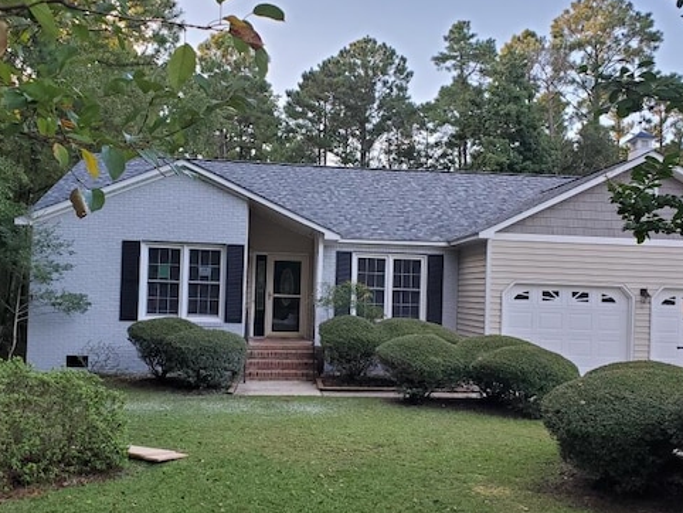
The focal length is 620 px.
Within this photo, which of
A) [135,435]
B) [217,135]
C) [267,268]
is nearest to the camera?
[135,435]

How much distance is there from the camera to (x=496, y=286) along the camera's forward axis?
42.8ft

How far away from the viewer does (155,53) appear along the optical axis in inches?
782

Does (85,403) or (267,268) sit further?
(267,268)

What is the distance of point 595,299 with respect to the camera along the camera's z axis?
13426 millimetres

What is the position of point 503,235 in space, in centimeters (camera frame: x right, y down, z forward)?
(344, -43, 1307)

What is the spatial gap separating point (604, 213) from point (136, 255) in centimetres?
996

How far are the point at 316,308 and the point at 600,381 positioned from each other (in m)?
8.58

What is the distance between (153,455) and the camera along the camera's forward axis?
20.9 feet

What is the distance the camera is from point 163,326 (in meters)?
11.7

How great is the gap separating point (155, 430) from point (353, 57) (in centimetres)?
3324

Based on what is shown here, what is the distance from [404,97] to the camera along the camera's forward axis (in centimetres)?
3706

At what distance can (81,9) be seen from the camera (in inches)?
79.4

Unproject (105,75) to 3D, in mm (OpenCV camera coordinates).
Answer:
(-5338, -4085, 14384)

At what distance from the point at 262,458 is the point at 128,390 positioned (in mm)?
5581

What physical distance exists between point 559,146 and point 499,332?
71.4 ft

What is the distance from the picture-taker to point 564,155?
3284cm

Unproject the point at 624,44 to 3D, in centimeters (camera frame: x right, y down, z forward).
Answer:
(1554, -1162, 3413)

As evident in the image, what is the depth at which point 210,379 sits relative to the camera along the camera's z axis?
11.1 m

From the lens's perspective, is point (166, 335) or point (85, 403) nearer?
point (85, 403)

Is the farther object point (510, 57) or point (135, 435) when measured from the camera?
point (510, 57)

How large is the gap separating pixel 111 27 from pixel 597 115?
7.18ft

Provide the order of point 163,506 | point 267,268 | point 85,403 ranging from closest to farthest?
point 163,506 < point 85,403 < point 267,268
